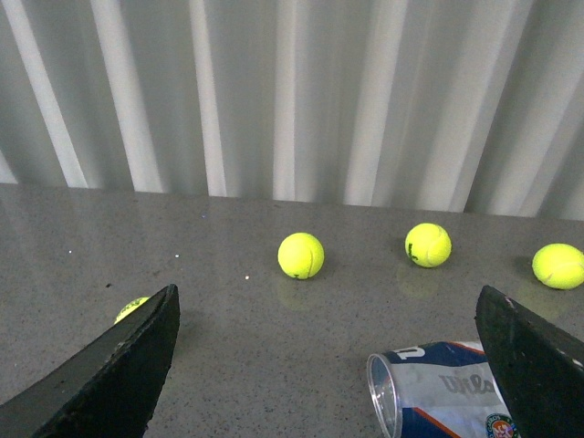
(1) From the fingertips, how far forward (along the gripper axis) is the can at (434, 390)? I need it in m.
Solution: 0.106 meters
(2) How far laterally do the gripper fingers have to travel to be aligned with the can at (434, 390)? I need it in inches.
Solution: 4.1 inches to the right
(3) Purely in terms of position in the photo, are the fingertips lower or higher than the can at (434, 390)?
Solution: higher
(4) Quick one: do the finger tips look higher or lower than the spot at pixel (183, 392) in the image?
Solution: higher
